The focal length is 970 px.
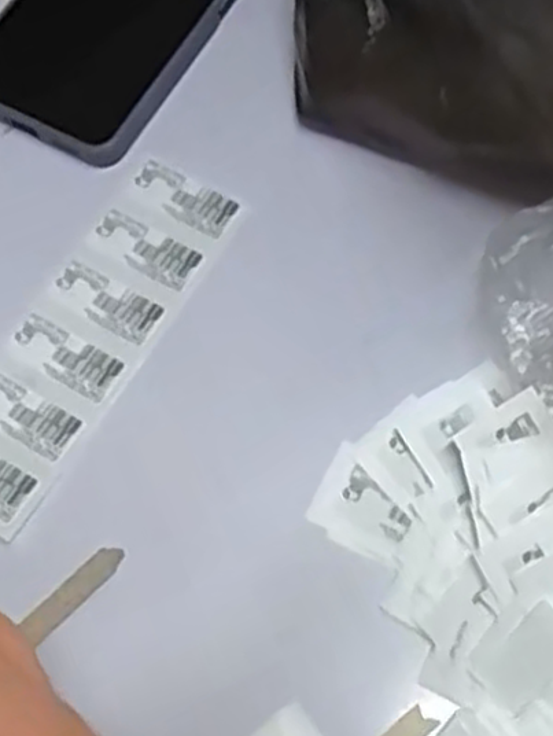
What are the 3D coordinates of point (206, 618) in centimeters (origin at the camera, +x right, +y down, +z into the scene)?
(-2.3, 8.2, 31.6)

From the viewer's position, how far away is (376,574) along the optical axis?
1.037ft

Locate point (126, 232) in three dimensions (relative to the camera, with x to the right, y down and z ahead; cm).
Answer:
(-5.7, -5.1, 37.1)

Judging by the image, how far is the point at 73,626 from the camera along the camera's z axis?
0.316 m

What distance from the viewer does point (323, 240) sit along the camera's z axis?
14.09 inches

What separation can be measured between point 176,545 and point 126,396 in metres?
0.057

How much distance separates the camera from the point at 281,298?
1.159 ft

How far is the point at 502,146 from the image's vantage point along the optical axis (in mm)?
326

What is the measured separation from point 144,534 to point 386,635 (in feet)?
0.286

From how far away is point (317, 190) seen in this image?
36.9 cm

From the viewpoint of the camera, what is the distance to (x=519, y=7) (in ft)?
0.936

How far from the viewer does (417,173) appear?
1.196ft

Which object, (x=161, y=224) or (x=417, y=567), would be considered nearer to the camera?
(x=417, y=567)

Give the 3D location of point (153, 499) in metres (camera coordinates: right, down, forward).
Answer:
(-0.042, 0.045, 0.333)

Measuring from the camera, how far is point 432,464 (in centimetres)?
32.0

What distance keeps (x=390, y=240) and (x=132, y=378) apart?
0.346ft

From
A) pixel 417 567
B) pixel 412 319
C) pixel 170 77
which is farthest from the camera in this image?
pixel 170 77

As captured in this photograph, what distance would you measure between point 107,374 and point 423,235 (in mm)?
124

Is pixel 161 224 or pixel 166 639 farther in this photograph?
pixel 161 224

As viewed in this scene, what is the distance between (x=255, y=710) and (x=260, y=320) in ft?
0.439

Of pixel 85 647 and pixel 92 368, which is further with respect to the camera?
pixel 92 368

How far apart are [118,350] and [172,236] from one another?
0.164 feet

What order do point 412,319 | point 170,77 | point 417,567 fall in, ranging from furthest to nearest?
point 170,77, point 412,319, point 417,567
